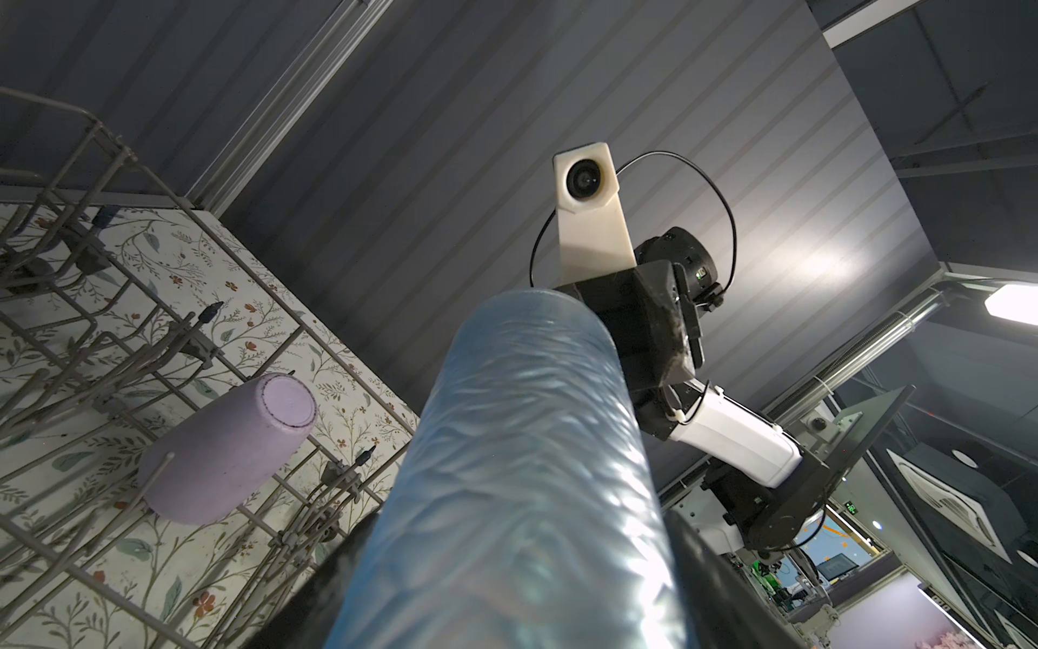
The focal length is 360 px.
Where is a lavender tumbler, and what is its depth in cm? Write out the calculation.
Pixel: (243, 436)
Endpoints: (200, 410), (258, 487)
Apparent size = sqrt((258 - 200)^2 + (487 - 410)^2) = 96 px
Actual size: about 6.9 cm
Distance = focal length * actual size / apparent size = 360 * 6.9 / 96 = 25.9 cm
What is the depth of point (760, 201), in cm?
65.8
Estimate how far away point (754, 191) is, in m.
0.654
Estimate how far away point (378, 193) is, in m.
0.642
